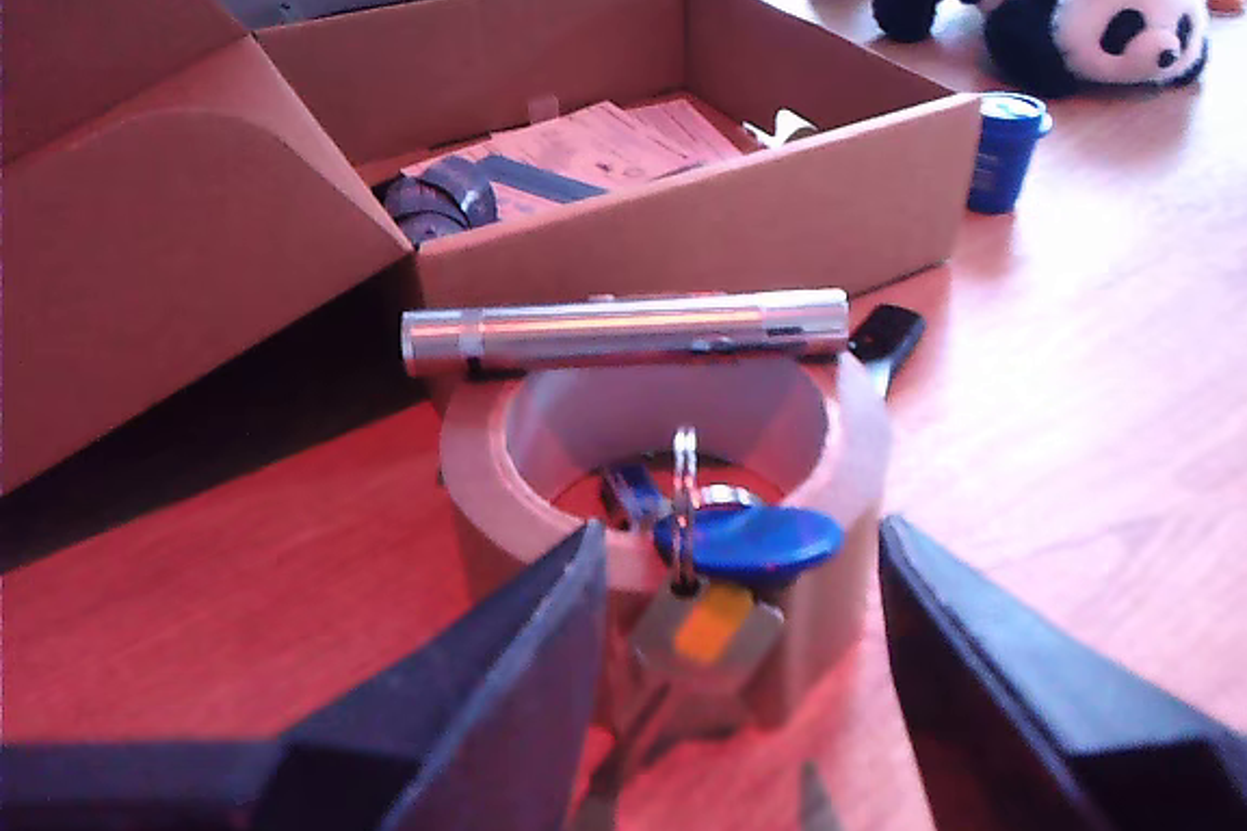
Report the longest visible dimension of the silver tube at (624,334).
~108 mm
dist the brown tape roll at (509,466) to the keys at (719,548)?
~57 mm
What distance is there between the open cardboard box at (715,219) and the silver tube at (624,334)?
~77 mm
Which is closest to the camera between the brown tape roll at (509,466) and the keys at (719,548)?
the keys
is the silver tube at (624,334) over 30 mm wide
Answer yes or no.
no
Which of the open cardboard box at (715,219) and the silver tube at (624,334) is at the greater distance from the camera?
the open cardboard box
